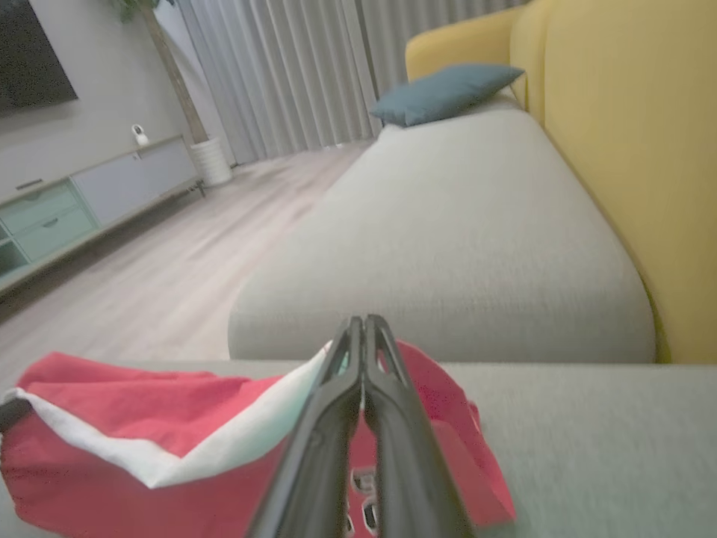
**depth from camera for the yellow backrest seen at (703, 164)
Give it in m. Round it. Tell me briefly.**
0.3 m or so.

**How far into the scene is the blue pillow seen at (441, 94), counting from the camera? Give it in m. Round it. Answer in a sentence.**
It's about 1.4 m away.

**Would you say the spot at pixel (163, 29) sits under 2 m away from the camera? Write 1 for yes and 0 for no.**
0

